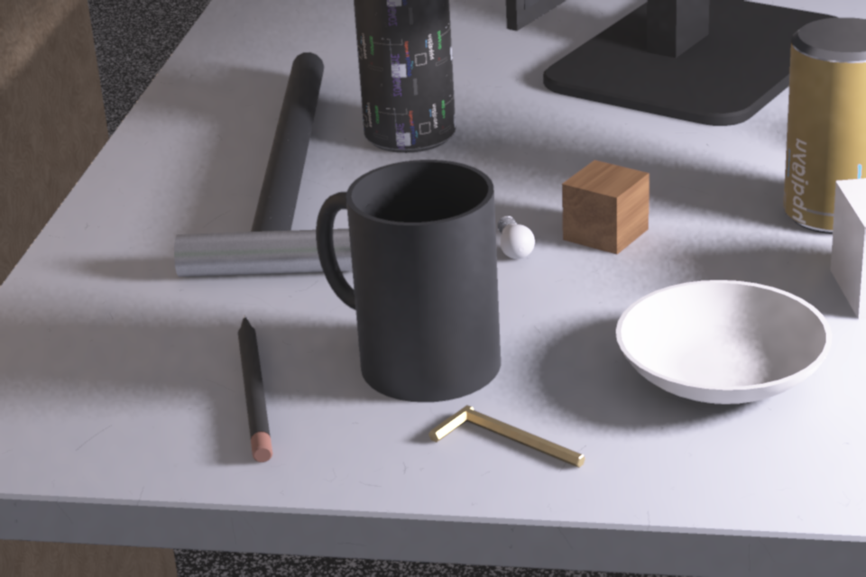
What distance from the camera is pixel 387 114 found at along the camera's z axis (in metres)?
1.235

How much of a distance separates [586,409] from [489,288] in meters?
0.083

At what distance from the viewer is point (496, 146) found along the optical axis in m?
1.252

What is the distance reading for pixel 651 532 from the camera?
0.861 meters

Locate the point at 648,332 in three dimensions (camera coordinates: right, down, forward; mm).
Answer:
(121, 25, 995)

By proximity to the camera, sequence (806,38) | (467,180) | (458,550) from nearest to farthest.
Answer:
(458,550), (467,180), (806,38)

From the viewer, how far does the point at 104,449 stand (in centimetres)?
94.5

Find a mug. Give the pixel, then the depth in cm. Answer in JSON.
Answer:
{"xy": [419, 277], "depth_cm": 93.0}

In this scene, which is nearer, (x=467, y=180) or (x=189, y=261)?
(x=467, y=180)

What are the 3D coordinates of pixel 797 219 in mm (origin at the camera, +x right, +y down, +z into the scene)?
(230, -43, 1117)

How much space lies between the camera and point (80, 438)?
0.955 meters

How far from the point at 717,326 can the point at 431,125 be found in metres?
0.315

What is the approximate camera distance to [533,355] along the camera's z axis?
1.004 m

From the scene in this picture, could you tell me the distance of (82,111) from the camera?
1.725 meters

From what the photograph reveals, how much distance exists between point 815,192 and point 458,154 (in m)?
0.265

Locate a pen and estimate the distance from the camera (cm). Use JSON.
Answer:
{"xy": [254, 393], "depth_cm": 96.5}

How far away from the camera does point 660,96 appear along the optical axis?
1.289 meters

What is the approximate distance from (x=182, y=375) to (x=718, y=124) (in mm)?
459

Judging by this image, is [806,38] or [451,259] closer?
[451,259]
